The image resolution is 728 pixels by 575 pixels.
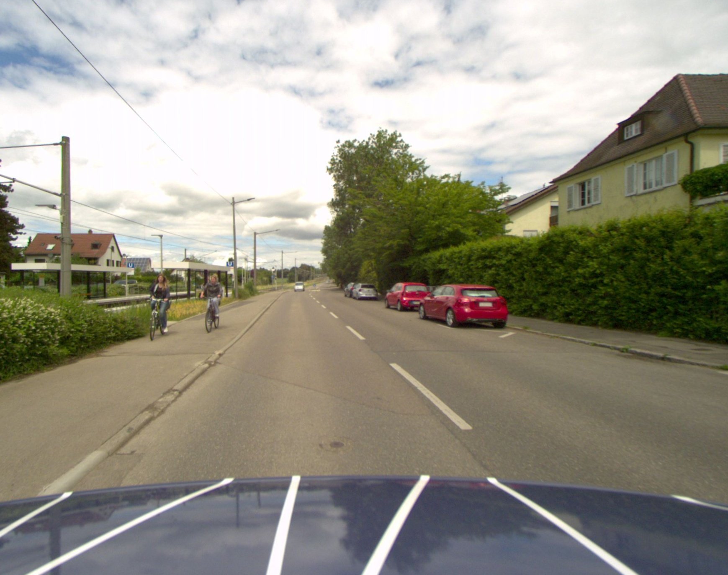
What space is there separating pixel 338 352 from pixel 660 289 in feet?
26.7

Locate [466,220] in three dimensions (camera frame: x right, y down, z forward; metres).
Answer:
(6.88, -4.77, 28.85)

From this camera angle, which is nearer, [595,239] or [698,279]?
[698,279]

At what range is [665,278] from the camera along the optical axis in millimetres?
10628

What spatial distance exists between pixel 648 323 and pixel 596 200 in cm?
1406

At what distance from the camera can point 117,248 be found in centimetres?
6048

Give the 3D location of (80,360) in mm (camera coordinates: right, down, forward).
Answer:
(-6130, 1578, 7229)

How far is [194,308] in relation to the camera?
2004cm

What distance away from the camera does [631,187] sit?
21115 mm

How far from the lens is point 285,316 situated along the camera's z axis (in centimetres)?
1756

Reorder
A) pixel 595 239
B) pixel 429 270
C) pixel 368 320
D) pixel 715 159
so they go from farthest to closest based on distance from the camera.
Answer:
1. pixel 429 270
2. pixel 715 159
3. pixel 368 320
4. pixel 595 239

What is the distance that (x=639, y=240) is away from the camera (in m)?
11.3

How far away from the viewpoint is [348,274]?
7311cm

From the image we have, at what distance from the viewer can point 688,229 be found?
34.3ft

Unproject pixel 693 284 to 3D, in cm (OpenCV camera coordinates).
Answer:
(722, -7, 1014)

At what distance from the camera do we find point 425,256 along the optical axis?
98.5ft

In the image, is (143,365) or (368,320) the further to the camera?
(368,320)

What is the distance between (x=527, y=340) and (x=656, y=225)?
4105 millimetres

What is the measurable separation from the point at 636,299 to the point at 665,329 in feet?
3.21

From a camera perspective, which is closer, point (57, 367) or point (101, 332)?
point (57, 367)

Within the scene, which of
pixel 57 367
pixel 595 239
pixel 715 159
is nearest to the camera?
pixel 57 367

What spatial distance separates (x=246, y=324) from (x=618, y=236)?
471 inches

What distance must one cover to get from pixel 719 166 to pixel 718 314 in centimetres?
1188
